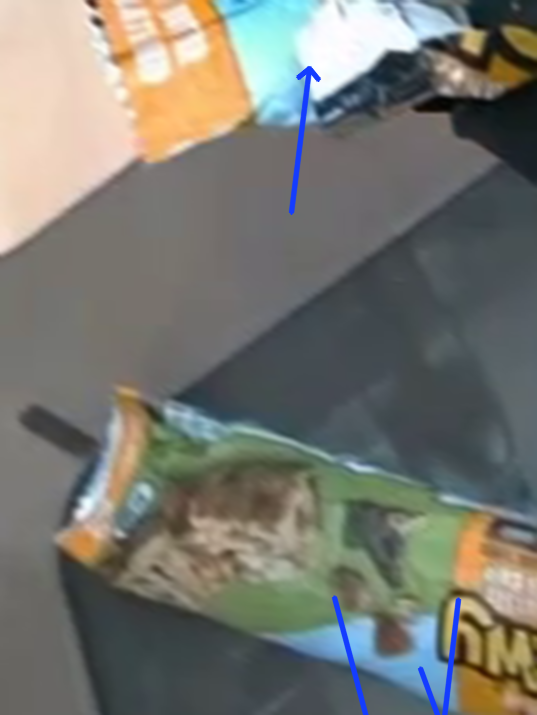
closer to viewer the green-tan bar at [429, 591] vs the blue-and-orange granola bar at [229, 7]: The blue-and-orange granola bar.
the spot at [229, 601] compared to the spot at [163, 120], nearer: The spot at [163, 120].
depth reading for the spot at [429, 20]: 9 cm.
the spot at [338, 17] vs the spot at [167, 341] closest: The spot at [338, 17].
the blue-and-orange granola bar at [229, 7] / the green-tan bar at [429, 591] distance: 10 cm.
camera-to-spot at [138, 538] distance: 20 cm.
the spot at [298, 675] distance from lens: 19 cm.
